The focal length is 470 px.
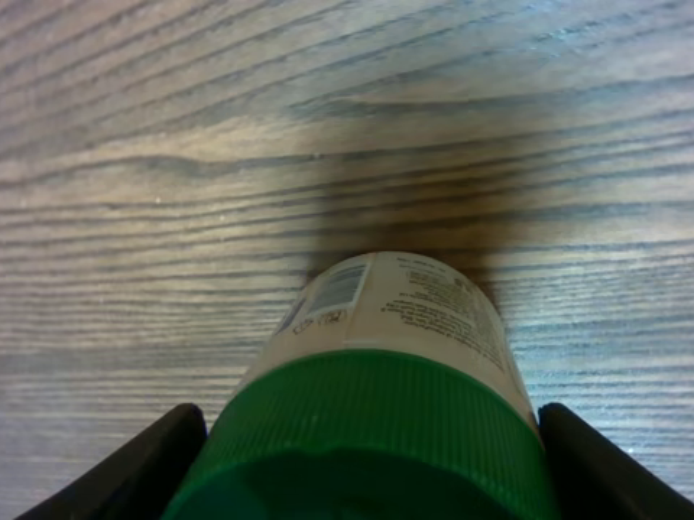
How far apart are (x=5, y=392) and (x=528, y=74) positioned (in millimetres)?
232

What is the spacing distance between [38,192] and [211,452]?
14.4 cm

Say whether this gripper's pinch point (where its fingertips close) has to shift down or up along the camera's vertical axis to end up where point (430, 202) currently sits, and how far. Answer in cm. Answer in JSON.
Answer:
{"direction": "up", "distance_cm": 5.1}

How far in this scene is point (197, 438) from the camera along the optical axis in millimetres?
89

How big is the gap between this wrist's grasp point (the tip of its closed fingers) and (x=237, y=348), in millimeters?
83

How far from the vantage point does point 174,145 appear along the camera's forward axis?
0.493 ft

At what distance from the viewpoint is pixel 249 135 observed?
143mm

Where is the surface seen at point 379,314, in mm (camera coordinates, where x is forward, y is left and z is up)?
(88, -6, -10)

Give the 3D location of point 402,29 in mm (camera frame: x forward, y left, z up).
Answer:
(123, -15, 61)

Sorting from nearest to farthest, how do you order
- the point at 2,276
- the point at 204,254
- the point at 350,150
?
the point at 350,150 < the point at 204,254 < the point at 2,276

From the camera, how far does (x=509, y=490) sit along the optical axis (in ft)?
0.195

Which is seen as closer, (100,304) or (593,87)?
(593,87)

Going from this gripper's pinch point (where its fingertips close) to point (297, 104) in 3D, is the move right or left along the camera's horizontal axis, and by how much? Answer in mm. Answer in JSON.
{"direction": "left", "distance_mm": 19}

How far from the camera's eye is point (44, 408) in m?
0.200

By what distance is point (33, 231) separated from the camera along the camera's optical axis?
0.573ft

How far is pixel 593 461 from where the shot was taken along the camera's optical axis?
0.067m

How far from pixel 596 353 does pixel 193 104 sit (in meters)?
0.142

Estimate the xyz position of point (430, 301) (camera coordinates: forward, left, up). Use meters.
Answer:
(0.099, -0.018, -0.009)

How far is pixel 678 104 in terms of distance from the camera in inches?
4.36

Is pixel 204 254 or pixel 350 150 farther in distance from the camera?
pixel 204 254

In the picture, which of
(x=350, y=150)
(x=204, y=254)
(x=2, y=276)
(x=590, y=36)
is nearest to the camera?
(x=590, y=36)

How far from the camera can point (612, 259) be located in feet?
0.410

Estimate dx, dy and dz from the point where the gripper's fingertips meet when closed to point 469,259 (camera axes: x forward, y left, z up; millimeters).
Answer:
(41, -31, 35)

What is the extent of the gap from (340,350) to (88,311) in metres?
0.139

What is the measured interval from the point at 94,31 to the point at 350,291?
0.117 metres

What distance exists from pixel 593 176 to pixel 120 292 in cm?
15.9
